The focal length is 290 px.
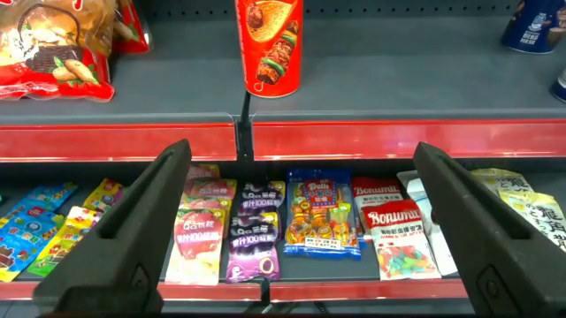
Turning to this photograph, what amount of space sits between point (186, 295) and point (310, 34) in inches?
22.06

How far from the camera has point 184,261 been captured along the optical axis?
24.16 inches

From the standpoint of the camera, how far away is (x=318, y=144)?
297 millimetres

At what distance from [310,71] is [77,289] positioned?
342 mm

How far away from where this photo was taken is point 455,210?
92 mm

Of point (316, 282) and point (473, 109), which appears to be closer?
point (473, 109)

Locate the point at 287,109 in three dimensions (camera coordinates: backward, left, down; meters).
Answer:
(-0.301, -0.006, -0.059)

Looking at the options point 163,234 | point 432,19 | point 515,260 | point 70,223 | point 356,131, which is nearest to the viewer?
point 515,260

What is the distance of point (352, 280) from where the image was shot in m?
0.591

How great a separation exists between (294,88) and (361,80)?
8.4 cm

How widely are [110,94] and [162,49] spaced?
13.4cm

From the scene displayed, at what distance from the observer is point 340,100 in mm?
311

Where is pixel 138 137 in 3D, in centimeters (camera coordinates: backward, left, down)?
(-30.5, 15.2, -3.0)

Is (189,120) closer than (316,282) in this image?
Yes

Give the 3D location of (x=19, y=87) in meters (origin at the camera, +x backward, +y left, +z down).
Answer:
(-0.332, 0.305, -0.092)

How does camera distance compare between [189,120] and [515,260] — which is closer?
[515,260]

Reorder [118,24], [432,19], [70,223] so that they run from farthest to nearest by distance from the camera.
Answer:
[70,223] > [432,19] > [118,24]

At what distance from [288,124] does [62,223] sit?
75.9cm

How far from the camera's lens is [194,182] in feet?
2.456

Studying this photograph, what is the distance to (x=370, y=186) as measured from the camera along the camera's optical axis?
0.738 metres

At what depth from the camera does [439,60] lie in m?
0.383

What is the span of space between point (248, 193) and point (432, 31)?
50.7 cm

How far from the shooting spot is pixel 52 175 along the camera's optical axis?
82.4cm
